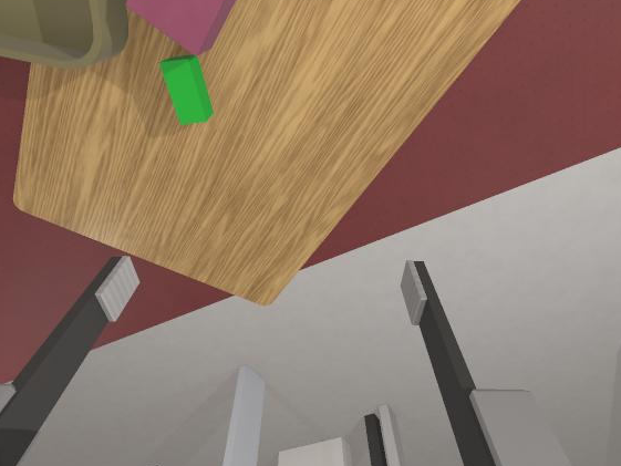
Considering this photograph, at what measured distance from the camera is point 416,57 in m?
0.348

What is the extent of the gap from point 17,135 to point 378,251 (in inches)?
47.51

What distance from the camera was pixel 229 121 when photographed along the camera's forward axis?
1.268 ft

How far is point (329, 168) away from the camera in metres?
0.424

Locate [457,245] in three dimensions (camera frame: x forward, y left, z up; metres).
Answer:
(1.382, -0.628, -0.050)

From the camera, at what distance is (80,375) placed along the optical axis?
1.918 meters

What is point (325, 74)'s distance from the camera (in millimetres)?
358

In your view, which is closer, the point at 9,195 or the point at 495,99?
the point at 495,99

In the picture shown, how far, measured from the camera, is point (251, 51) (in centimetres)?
34.4

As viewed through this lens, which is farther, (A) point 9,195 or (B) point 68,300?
(B) point 68,300

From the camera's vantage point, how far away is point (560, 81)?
366mm

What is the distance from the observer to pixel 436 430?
2409 millimetres

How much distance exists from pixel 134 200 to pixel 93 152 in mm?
75

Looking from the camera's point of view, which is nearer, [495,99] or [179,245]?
[495,99]

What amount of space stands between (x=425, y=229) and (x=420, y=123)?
1007 mm

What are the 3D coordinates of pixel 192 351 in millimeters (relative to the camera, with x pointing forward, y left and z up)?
(1796, 644, -644)

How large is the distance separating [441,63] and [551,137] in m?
0.180
